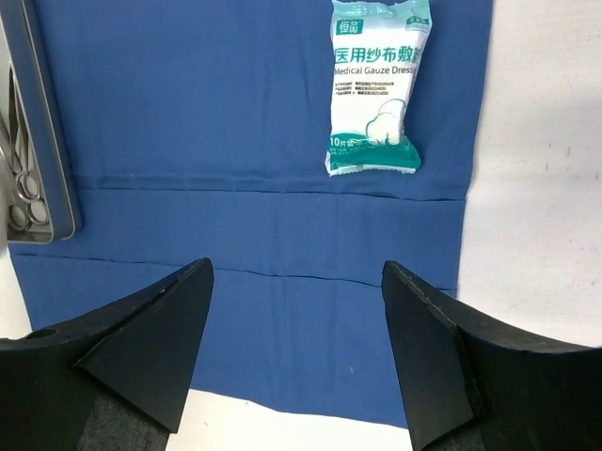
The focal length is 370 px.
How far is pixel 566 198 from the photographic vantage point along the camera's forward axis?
229mm

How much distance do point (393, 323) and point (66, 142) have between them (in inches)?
12.45

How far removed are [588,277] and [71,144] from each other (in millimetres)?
403

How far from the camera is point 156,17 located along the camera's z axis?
26.1 cm

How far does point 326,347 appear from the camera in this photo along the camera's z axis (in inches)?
11.86

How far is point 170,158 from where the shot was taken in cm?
29.0

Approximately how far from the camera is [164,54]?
10.53 inches

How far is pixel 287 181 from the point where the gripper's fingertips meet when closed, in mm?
130

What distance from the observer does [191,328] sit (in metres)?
0.123

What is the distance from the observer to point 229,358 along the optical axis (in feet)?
1.087

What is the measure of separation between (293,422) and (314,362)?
0.074 metres

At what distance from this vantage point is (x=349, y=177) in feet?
0.845

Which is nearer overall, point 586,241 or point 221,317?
point 586,241

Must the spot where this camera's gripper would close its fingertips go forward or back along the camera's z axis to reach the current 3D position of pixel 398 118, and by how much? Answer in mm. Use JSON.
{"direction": "forward", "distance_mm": 65}

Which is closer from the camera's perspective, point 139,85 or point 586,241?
point 586,241

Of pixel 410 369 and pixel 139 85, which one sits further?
pixel 139 85

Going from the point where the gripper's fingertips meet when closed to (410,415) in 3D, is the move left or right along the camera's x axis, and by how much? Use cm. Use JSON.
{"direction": "right", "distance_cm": 3.5}

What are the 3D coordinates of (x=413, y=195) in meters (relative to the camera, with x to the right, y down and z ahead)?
(0.071, -0.019, 0.250)

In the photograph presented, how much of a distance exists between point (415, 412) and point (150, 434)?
70mm

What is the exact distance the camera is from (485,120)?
0.228 m

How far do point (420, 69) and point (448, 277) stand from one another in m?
0.140

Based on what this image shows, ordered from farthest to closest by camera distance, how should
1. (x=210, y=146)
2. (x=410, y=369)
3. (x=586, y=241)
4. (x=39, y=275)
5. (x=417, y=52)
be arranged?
(x=39, y=275)
(x=210, y=146)
(x=586, y=241)
(x=417, y=52)
(x=410, y=369)

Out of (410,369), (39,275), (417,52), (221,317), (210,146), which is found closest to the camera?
(410,369)

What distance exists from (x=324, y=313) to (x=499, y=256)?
134 mm

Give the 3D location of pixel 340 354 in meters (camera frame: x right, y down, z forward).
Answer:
(0.026, 0.107, 0.300)

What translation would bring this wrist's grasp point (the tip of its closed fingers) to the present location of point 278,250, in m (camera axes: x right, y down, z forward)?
(-0.017, 0.002, 0.139)

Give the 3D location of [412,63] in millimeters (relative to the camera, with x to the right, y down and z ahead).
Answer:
(59, -91, 208)
